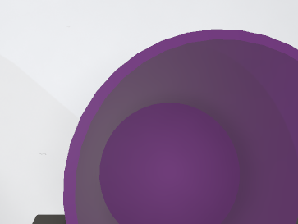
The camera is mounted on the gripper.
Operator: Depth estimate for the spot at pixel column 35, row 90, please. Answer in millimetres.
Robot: Approx. 200 mm
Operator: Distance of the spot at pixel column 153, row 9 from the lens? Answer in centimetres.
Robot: Approx. 21.4 cm
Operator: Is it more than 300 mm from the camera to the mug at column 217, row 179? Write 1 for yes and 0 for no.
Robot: 0
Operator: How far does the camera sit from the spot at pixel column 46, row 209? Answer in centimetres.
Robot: Approx. 19.2 cm
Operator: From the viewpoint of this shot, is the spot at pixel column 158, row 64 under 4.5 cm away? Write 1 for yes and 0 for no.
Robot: 0
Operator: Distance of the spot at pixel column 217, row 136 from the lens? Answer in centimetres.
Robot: Approx. 20.2 cm
